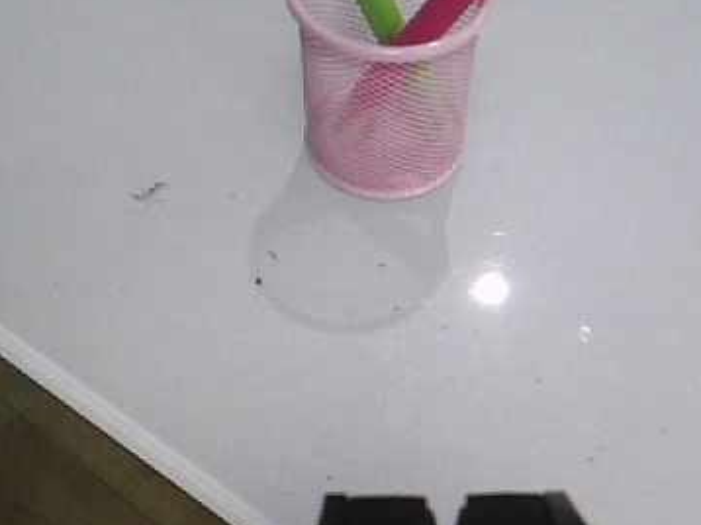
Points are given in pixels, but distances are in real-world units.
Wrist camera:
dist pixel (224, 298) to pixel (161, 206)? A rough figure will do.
Approximately 6 cm.
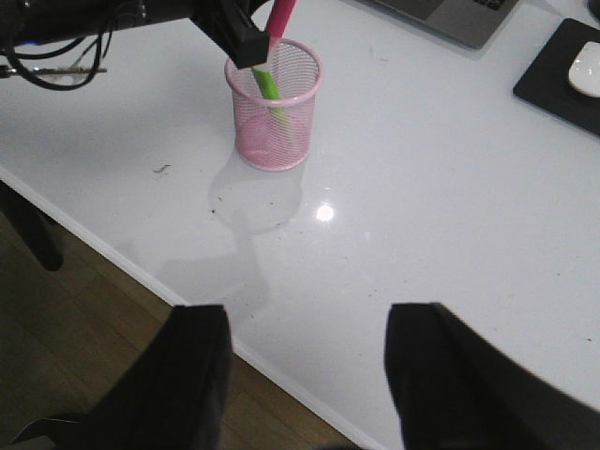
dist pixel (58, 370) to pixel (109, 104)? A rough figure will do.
Approximately 86 cm.
